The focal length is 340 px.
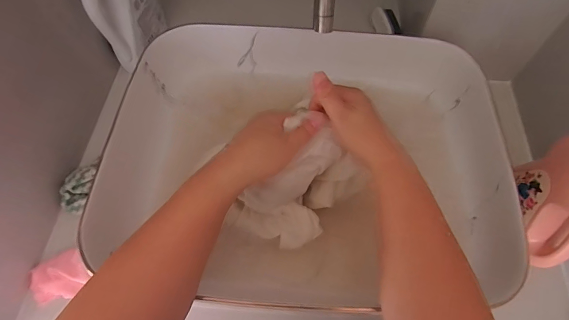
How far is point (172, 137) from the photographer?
52.8 cm

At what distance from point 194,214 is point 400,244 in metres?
0.192

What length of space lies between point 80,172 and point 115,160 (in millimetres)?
133

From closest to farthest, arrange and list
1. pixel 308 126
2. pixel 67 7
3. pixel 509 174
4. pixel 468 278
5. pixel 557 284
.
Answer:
pixel 468 278 → pixel 308 126 → pixel 509 174 → pixel 557 284 → pixel 67 7

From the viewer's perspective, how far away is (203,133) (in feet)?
1.818

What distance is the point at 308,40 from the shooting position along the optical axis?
55.7 centimetres

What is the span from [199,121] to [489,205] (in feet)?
1.447

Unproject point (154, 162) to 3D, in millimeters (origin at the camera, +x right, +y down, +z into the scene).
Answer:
(-177, 3, 491)

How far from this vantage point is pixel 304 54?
0.571 metres

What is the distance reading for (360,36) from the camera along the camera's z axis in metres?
0.548

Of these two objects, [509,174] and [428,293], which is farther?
[509,174]

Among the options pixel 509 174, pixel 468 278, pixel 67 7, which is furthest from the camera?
pixel 67 7

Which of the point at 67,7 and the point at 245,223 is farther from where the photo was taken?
the point at 67,7

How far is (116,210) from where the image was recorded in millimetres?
417

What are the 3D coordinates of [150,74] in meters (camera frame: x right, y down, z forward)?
(-0.190, -0.124, 0.510)

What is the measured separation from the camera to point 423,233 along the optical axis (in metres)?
0.298

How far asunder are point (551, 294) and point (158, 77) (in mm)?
680

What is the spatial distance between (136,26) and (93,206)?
13.29 inches

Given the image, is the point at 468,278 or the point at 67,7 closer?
the point at 468,278

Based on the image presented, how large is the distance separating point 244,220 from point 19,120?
38.0 cm

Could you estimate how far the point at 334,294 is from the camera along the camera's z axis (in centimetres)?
42.0

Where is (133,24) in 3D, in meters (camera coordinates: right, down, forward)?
(-0.244, -0.223, 0.586)

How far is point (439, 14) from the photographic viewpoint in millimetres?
517
